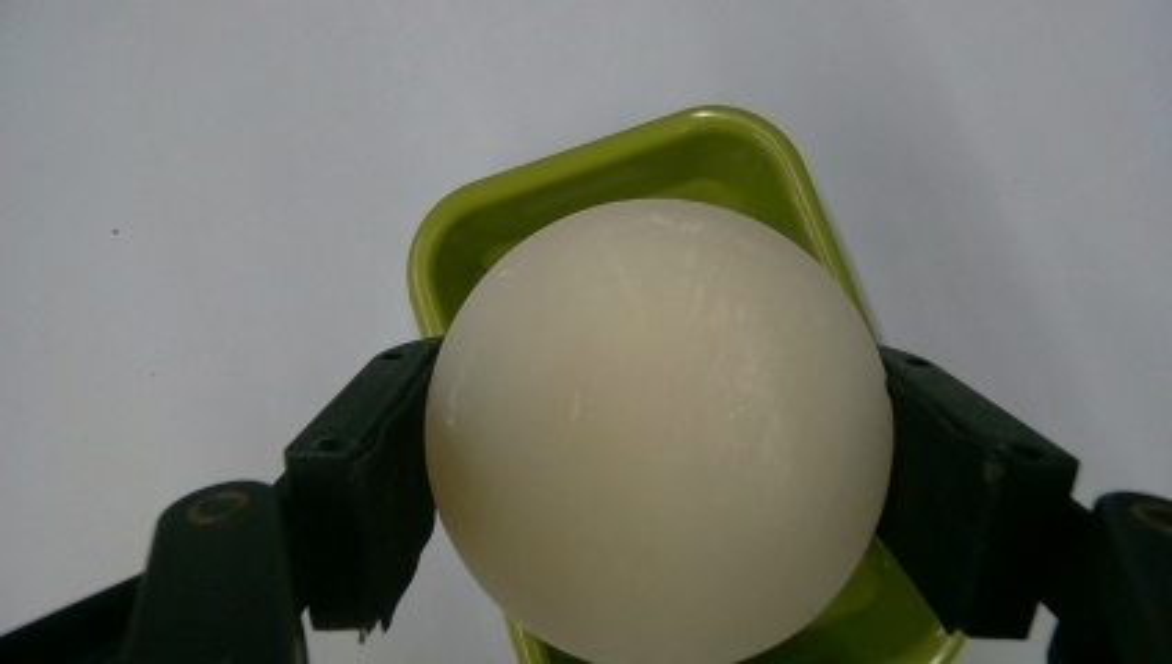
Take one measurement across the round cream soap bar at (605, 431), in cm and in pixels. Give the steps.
Real span ≈ 6.1 cm
Edges: (427, 431), (891, 431)
Span in pixels = 891 − 427 = 464 px
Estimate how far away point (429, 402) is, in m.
0.080
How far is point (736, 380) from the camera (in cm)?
7.0
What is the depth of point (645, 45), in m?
0.179
